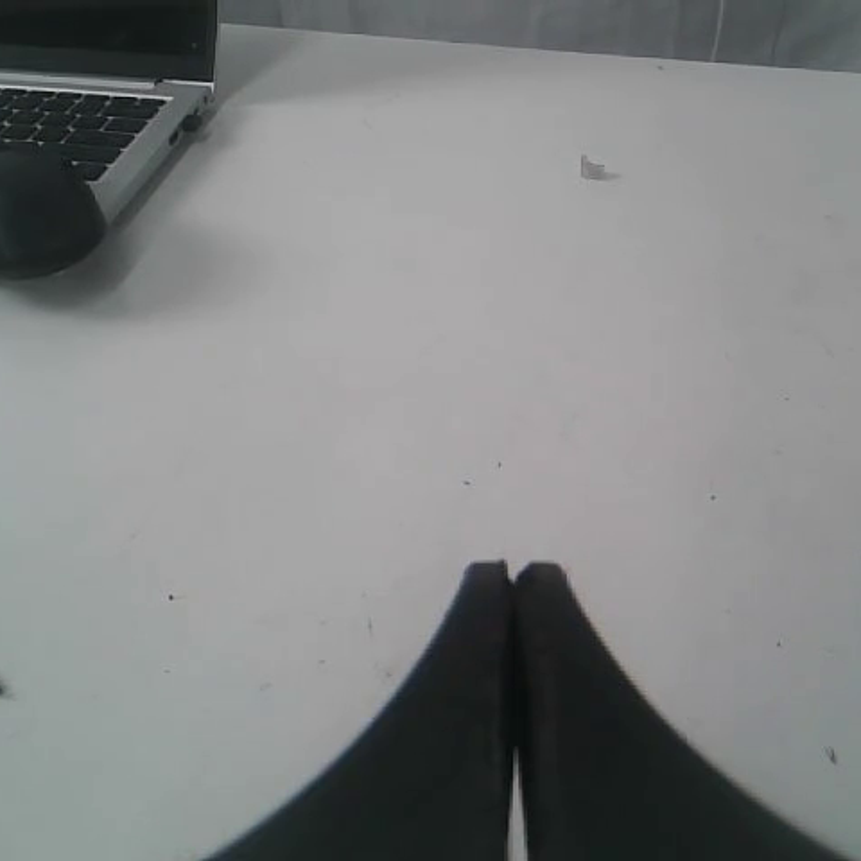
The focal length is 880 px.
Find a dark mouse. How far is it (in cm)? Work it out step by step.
Position in the image: (11, 205)
Opposite edges: (15, 151), (22, 277)
Apparent size = sqrt((22 - 15)^2 + (277 - 151)^2) = 126 px
Physical size ≈ 5.4 cm
Depth = focal length * physical size / apparent size = 880 * 5.4 / 126 = 37.7 cm
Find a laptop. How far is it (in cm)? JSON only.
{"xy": [56, 108], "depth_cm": 49.3}
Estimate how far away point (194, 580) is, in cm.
27.7
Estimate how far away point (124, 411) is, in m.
0.336
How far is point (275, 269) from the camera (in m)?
0.420
